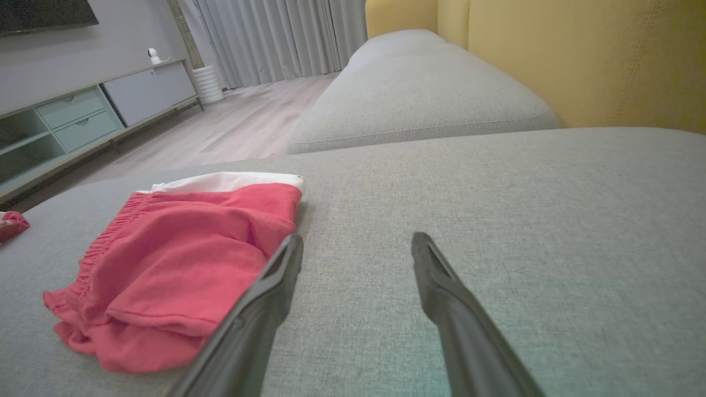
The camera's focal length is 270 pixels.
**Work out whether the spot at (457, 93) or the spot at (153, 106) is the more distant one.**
the spot at (153, 106)

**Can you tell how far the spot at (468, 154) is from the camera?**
about 30.2 cm

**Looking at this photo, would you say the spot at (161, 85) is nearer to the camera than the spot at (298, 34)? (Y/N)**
Y

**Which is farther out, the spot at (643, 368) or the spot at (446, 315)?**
the spot at (643, 368)

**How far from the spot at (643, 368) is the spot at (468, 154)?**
about 23.4 cm

